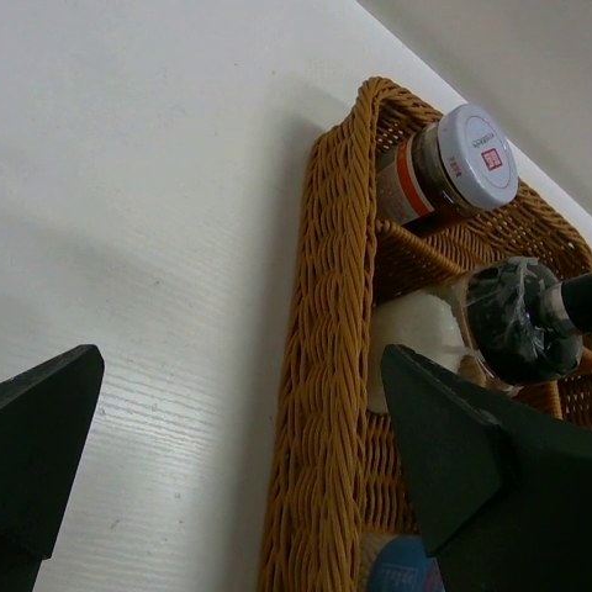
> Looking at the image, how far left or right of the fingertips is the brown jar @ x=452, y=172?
right: 11.1 centimeters
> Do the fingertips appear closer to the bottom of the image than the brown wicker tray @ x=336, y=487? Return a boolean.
false
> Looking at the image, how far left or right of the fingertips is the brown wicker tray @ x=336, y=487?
right: 3.8 centimeters
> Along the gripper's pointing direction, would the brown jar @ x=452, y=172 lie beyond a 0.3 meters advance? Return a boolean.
false
